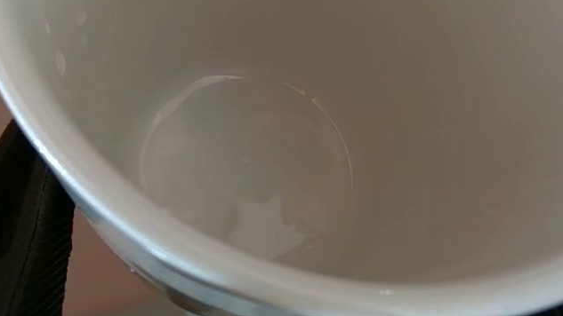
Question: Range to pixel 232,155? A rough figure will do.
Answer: Around 0.15 m

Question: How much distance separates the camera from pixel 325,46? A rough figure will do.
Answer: Around 0.14 m

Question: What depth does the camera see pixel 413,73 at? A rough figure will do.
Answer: Around 0.12 m

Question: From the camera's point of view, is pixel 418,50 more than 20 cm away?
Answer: No

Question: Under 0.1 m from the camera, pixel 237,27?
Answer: No

